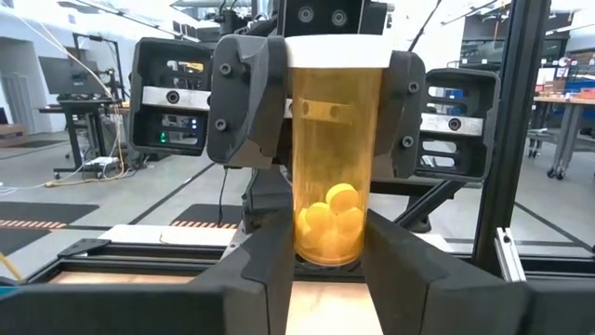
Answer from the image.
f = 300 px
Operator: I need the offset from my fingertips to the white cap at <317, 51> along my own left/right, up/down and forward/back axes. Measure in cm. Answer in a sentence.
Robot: Along the gripper's own axes, the white cap at <317, 51> is offset from the fingertips by 0.6 centimeters left, 5.7 centimeters up and 2.0 centimeters back.
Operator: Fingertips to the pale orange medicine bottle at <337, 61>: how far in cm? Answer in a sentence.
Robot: The gap between the jaw tips and the pale orange medicine bottle at <337, 61> is about 5.9 centimeters.
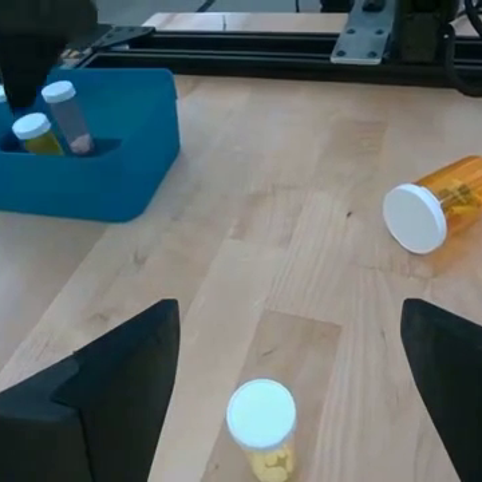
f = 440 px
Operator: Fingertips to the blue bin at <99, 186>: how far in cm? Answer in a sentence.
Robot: The gap between the jaw tips and the blue bin at <99, 186> is about 23.7 centimeters.
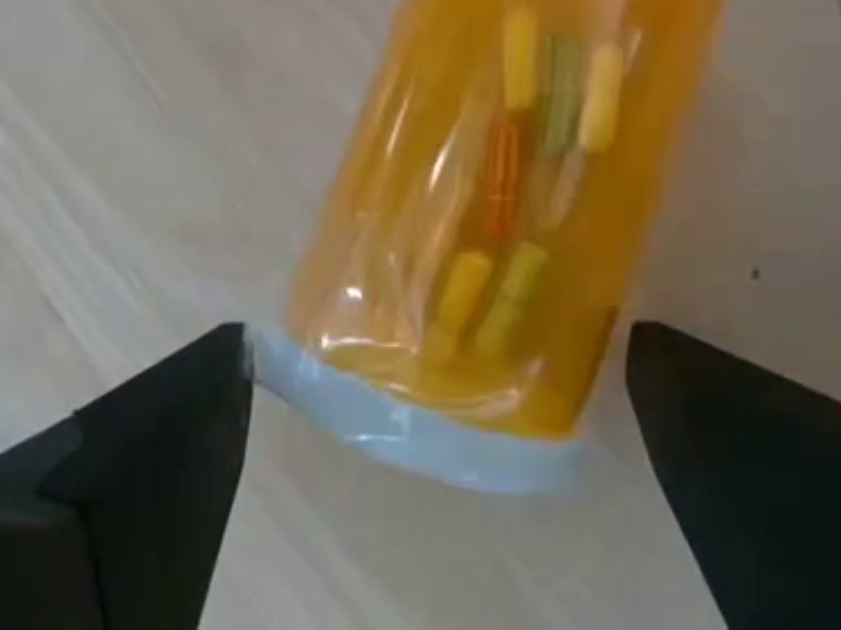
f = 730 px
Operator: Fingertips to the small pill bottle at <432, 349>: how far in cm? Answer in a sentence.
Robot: The gap between the jaw tips and the small pill bottle at <432, 349> is about 2.6 centimeters.
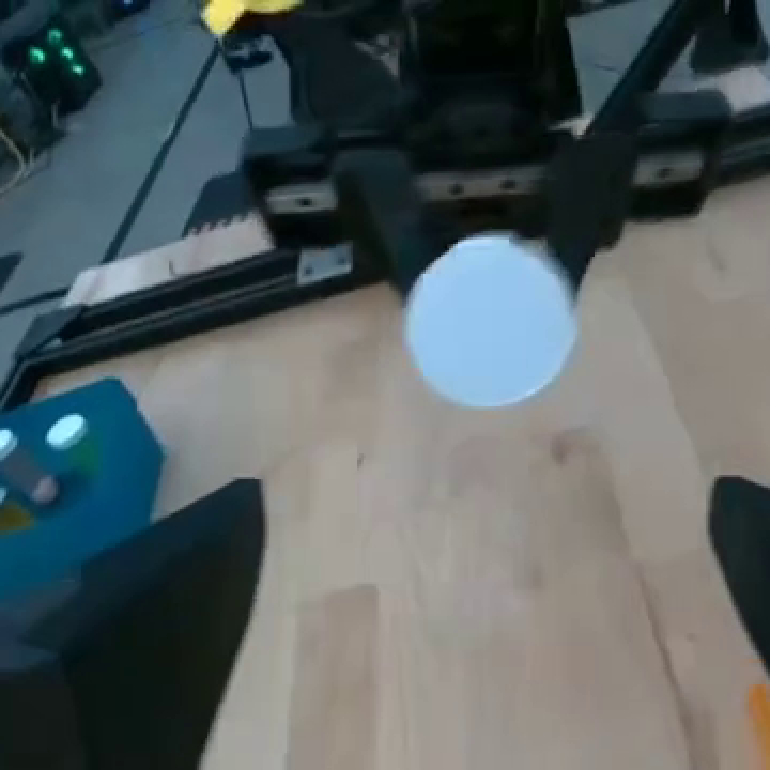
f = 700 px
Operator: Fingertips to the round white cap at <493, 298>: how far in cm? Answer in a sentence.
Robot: The gap between the jaw tips and the round white cap at <493, 298> is about 8.4 centimeters.
